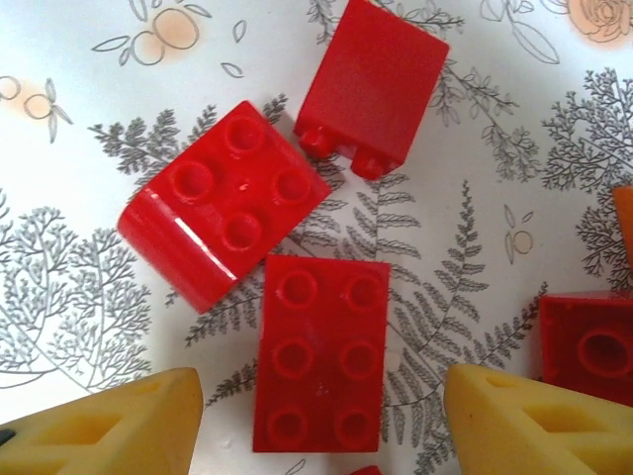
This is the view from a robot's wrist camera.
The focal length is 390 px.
If you rotated this photo by 180 degrees, would the red four-stud brick located at (226, 204) be the higher of the two, compared with the red six-stud brick located at (318, 353)?
=> No
Turn the image a quarter turn anticlockwise: which of the red four-stud brick located at (226, 204) or the red six-stud brick located at (318, 353) is then nearer the right-hand edge?
=> The red six-stud brick
